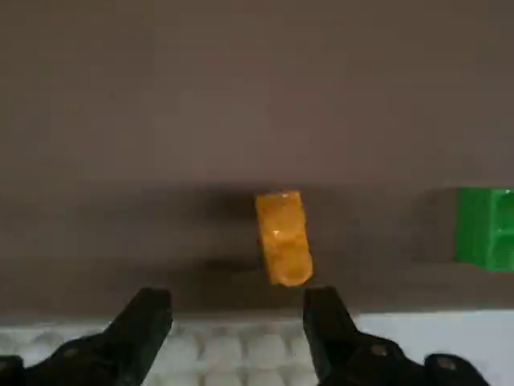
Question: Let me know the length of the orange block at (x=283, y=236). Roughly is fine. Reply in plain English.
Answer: The estimated length of the orange block at (x=283, y=236) is 65 millimeters.

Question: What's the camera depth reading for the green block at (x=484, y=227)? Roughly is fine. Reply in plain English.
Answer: The estimated depth of the green block at (x=484, y=227) from the camera is 237 millimeters.

